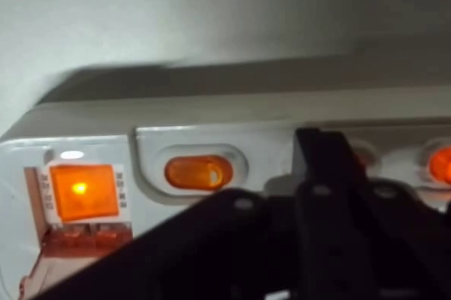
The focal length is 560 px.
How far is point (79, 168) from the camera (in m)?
0.184
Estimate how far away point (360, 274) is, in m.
0.092
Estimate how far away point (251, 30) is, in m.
0.202
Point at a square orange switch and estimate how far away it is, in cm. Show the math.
Location: (84, 184)
Endpoints: (55, 194), (115, 187)
Span in the image = √((115 - 55)² + (194 - 187)²) = 60 px
Physical span ≈ 2.1 cm
Distance = focal length · physical span / span in the image = 560 · 2.1 / 60 = 19.6 cm
